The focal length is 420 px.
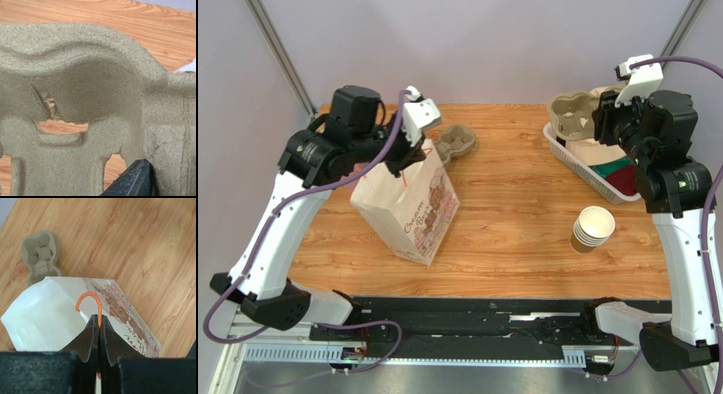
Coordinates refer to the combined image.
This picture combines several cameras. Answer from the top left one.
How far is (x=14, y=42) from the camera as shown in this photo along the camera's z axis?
0.154 metres

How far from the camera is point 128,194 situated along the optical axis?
0.347 ft

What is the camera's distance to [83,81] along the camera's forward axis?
16.1cm

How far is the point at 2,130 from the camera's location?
18.5cm

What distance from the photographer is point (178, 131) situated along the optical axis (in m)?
0.134

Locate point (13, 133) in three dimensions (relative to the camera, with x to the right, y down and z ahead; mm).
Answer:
(-34, 15, 185)

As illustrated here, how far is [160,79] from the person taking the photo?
14.1cm

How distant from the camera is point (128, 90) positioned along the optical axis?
158 millimetres

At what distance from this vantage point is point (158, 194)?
5.24 inches
